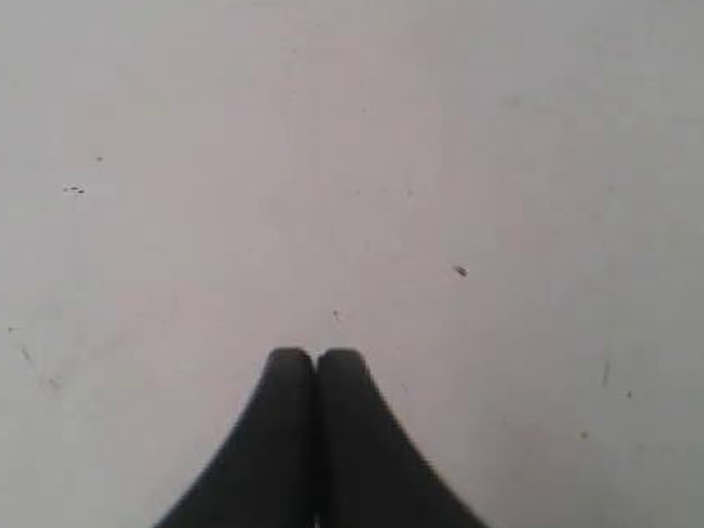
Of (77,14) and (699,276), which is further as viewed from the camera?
(77,14)

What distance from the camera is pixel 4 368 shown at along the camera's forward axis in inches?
11.02

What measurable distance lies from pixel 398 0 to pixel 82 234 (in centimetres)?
17.4

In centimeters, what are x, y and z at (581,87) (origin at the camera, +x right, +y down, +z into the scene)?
(8.8, -6.8, 32.3)

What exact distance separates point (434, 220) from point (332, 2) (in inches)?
5.43

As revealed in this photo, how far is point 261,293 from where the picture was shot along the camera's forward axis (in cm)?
28.3

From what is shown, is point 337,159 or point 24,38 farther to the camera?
point 24,38

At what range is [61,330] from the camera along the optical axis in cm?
28.5

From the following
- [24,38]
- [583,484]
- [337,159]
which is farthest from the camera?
[24,38]

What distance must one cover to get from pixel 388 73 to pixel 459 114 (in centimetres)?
3.8

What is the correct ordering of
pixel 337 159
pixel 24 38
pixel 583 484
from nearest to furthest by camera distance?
pixel 583 484
pixel 337 159
pixel 24 38

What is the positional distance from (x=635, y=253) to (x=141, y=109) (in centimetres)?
20.4

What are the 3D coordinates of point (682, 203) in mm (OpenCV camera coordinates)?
(109, -20, 282)

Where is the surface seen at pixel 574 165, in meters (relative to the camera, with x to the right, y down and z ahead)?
(0.079, -0.035, 0.300)

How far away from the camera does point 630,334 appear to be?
255mm

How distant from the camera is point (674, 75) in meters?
0.319

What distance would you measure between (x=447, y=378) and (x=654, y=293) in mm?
69

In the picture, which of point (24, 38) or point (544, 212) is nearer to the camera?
point (544, 212)

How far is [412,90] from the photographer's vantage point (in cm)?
33.4

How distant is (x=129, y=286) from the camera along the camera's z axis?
0.293 m

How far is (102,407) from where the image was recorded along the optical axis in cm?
26.6

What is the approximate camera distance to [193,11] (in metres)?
0.382

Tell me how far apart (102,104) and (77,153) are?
0.095ft
